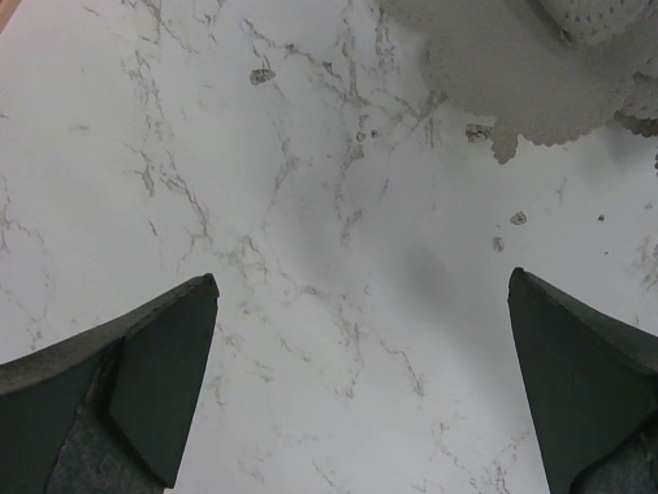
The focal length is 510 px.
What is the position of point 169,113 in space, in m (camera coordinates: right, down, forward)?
(-0.066, -0.055, 0.214)

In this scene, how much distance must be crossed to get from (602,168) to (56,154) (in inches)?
9.09

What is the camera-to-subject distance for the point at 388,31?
0.569ft

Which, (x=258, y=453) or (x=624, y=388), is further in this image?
(x=258, y=453)

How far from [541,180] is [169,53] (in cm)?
15.2

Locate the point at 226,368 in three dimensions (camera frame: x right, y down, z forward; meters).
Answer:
(-0.047, 0.056, 0.244)

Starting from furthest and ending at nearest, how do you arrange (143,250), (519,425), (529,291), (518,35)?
(143,250) → (519,425) → (518,35) → (529,291)

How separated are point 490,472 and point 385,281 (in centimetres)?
9.3

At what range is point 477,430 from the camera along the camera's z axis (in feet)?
0.683

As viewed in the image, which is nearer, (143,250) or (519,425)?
(519,425)

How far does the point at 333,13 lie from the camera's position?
0.585 ft

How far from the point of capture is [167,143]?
21.8 centimetres

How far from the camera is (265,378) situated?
0.238 meters

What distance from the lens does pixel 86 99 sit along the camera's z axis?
8.90 inches

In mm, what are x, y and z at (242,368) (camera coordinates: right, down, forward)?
(-39, 56, 241)

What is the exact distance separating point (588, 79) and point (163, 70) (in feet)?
0.525

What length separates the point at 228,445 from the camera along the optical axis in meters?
0.258

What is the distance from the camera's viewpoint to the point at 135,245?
241 millimetres

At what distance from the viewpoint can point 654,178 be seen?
0.158 metres

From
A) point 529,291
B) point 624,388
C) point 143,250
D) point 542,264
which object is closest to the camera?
point 624,388

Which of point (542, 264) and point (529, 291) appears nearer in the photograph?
point (529, 291)

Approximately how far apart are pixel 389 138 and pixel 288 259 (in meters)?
0.067

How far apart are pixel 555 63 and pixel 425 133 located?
0.162ft
